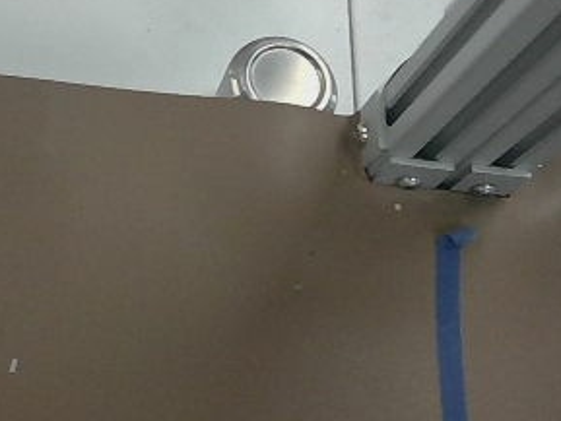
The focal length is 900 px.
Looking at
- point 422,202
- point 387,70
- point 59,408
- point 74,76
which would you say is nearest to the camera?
point 59,408

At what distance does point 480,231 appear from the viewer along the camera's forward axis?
1.232 feet

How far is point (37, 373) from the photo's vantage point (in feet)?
1.022

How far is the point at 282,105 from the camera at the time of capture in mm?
368

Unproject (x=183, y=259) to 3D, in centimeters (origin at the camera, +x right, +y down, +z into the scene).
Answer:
(-3.6, 1.8, 33.9)

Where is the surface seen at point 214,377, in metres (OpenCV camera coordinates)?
(-0.024, 0.059, 0.328)

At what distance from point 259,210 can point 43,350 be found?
0.096 m

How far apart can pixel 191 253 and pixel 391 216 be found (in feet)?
0.274

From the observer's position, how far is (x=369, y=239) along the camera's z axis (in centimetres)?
36.2

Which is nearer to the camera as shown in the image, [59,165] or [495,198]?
[59,165]

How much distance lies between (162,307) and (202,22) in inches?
8.75

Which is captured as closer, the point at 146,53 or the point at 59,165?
the point at 59,165

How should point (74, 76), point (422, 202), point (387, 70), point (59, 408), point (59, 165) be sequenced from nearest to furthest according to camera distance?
point (59, 408)
point (59, 165)
point (422, 202)
point (74, 76)
point (387, 70)

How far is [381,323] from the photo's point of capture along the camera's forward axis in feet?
1.157

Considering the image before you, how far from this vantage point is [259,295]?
1.124 feet

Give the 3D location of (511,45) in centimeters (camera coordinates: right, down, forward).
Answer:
(7.0, -5.0, 27.2)

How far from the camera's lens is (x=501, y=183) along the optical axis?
36.8cm

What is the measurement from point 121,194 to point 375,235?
102 millimetres

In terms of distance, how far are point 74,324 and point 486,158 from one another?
0.544ft

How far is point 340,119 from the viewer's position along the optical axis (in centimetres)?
37.3

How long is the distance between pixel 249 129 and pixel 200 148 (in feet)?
0.072

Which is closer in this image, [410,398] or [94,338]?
[94,338]

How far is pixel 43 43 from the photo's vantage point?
0.470 m
